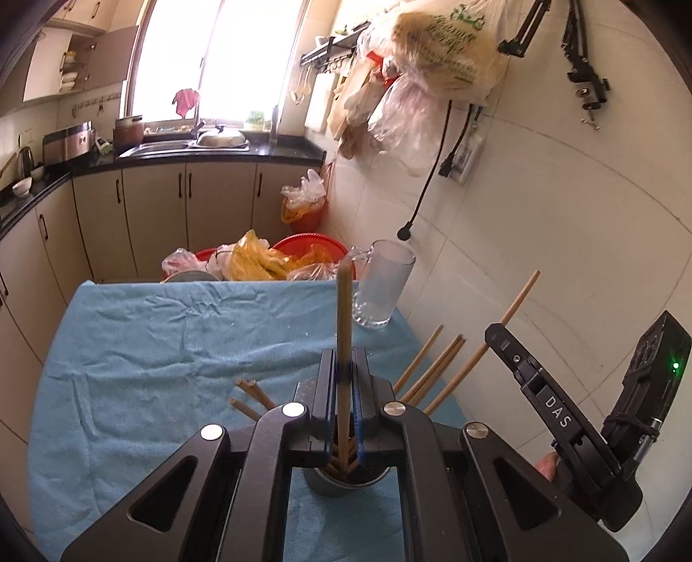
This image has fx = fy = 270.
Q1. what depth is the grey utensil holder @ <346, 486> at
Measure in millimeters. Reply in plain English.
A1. Relative to the camera, the grey utensil holder @ <346, 486> sits at a depth of 188 millimetres.

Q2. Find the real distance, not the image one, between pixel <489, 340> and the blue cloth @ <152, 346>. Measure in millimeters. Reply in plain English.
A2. The actual distance between pixel <489, 340> and the blue cloth @ <152, 346> is close to 444 millimetres.

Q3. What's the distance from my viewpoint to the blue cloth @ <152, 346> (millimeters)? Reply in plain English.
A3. Measured from the camera, the blue cloth @ <152, 346> is 333 millimetres away.

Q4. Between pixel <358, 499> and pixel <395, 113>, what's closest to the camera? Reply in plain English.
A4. In the depth comparison of pixel <358, 499> and pixel <395, 113>, the closer one is pixel <358, 499>.

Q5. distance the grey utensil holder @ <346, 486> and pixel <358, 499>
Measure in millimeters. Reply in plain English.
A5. The distance of the grey utensil holder @ <346, 486> from pixel <358, 499> is about 101 millimetres.

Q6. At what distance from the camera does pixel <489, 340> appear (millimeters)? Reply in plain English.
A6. Pixel <489, 340> has a depth from the camera of 178 millimetres.

